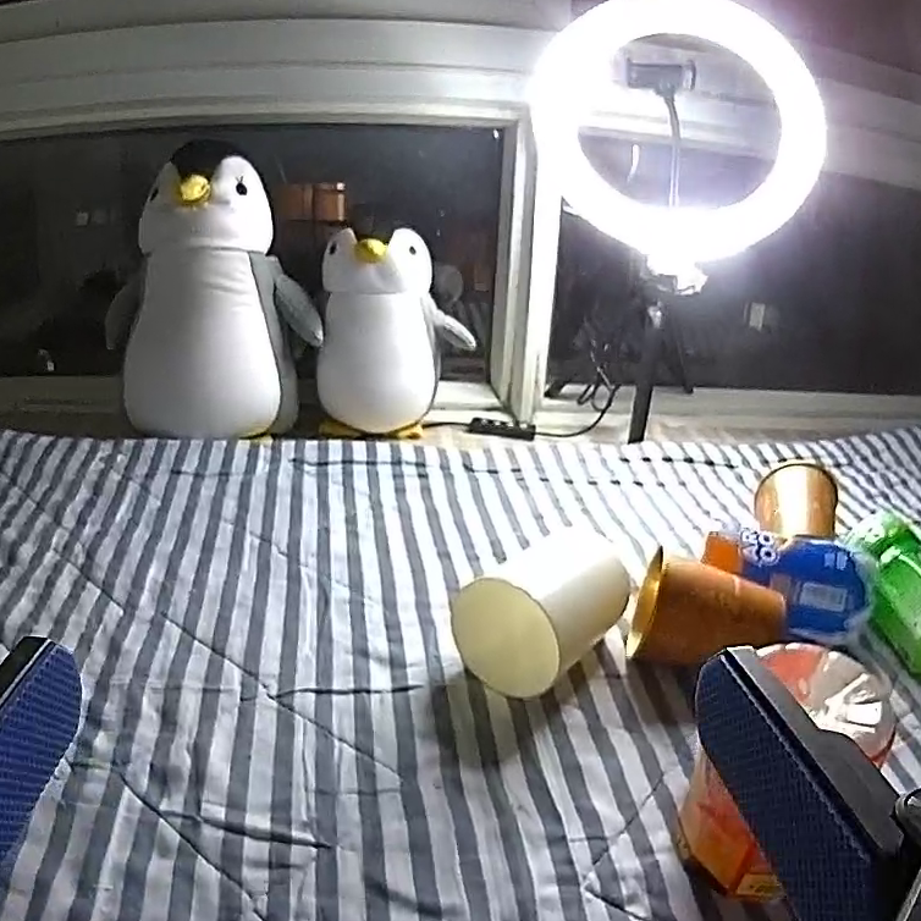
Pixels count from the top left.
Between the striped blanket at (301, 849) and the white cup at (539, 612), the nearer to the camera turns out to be the striped blanket.
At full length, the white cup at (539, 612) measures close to 11.1 cm.
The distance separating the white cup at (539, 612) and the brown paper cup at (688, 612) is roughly 9.5 cm.
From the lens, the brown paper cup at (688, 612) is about 40.0 cm away.
